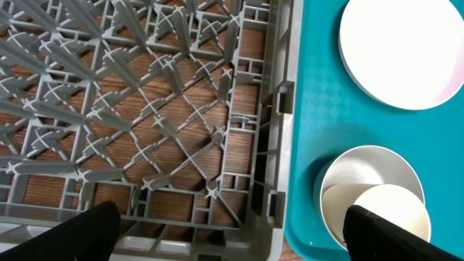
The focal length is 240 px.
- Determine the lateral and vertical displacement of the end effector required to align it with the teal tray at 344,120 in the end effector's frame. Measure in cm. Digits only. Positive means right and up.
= [14.7, -5.2]
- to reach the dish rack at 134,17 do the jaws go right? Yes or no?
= no
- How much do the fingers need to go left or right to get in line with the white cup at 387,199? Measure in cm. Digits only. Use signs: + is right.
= 13.9
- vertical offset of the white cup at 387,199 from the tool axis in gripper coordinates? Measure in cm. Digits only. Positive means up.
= -7.5
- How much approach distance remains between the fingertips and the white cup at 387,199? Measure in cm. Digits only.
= 9.1
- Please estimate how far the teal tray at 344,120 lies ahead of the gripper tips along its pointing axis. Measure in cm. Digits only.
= 21.5
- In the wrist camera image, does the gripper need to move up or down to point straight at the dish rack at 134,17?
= up
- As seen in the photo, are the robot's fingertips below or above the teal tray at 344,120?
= below
